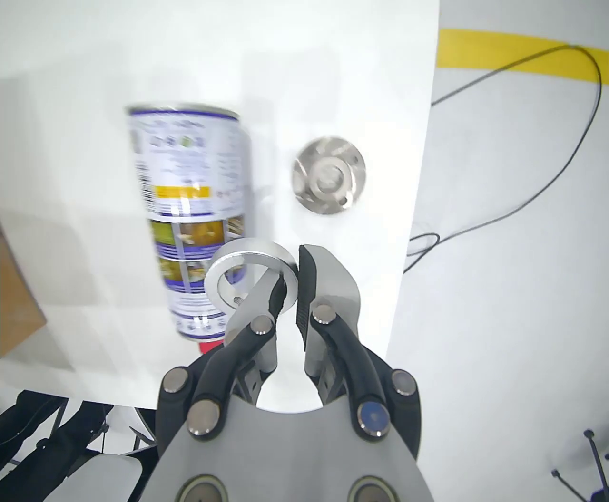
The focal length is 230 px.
[request] From this photo, how wide is the round metal flange?
[reply] About 2.2 inches.
[request] How do the can and the round metal flange compare, which is closer to the camera?
[reply] The can.
